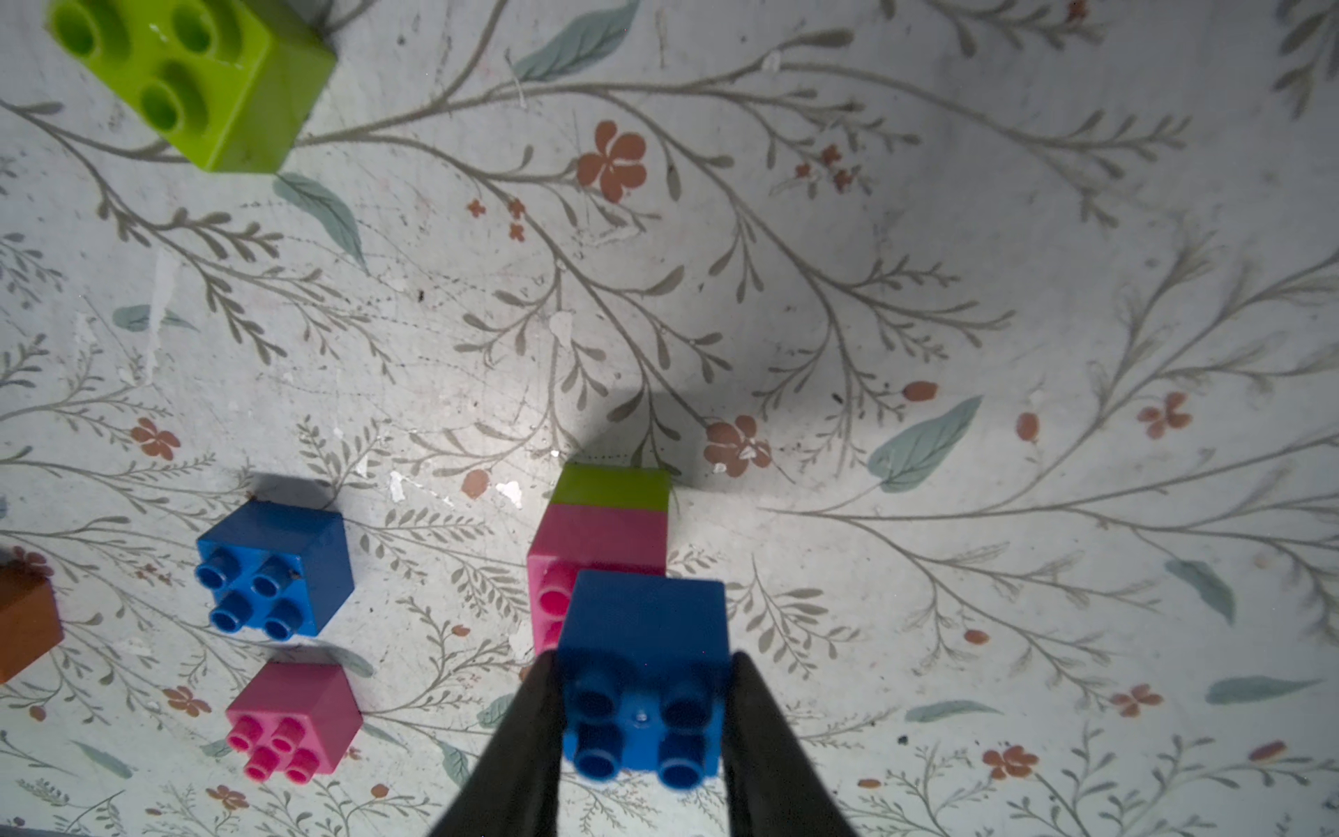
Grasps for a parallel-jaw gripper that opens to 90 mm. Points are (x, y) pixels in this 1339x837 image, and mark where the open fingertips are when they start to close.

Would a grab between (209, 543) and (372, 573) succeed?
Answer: Yes

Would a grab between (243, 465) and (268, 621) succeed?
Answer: Yes

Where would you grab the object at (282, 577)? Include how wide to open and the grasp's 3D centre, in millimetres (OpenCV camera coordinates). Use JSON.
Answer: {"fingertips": [[221, 488], [351, 620]], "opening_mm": 57, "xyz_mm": [-117, 45, 153]}

